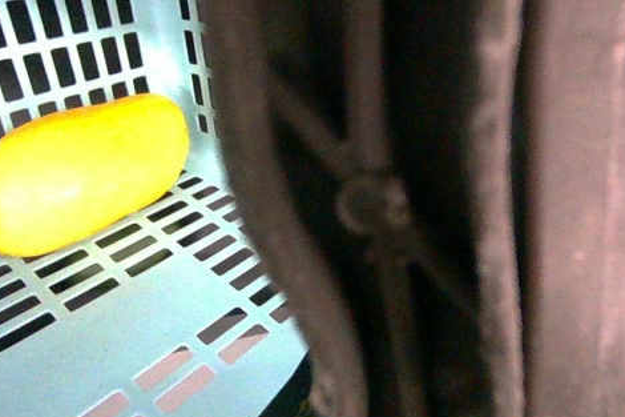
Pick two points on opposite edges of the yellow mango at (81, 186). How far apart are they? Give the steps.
Physical span ≈ 6.2 cm
Opposite edges: (50, 114), (100, 227)
Apparent span = √((100 - 50)² + (227 - 114)²) = 124 px
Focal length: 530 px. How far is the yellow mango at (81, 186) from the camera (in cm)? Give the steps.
Depth = focal length × physical span / apparent span = 530 × 6.2 / 124 = 26.5 cm
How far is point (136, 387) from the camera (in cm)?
21.1
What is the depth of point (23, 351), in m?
0.219
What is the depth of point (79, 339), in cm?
22.6
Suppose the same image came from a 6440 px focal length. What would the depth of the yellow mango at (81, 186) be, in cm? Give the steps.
Depth = focal length × physical span / apparent span = 6440 × 6.2 / 124 = 322.0 cm
